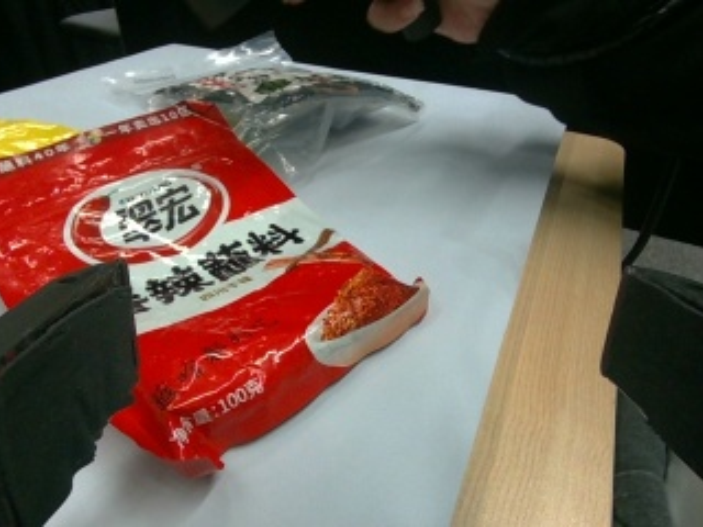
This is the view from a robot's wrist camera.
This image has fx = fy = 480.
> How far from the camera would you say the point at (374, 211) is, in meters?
about 0.301 meters
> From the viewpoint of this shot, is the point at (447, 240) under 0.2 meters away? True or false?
false
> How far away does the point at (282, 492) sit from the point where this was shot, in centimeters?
about 15.5 centimeters
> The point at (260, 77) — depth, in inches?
about 15.8 inches
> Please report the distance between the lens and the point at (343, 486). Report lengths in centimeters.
about 15.9 centimeters
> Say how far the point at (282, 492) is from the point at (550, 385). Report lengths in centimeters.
about 13.7 centimeters
